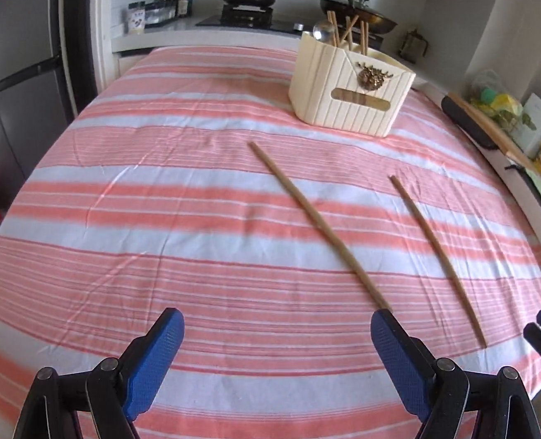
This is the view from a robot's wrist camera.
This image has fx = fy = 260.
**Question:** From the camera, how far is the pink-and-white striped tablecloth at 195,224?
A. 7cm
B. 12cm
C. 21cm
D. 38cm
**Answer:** C

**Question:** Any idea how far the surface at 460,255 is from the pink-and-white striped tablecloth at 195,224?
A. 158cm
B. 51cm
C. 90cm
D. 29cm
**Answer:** D

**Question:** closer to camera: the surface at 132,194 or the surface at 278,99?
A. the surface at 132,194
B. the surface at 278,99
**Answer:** A

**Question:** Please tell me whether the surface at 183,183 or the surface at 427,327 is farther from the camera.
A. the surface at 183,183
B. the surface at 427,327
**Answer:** A

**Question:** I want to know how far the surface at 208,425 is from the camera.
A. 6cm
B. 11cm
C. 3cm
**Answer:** B

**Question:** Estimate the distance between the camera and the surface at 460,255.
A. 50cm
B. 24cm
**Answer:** B

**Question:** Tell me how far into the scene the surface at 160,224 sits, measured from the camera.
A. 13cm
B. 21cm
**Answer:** B

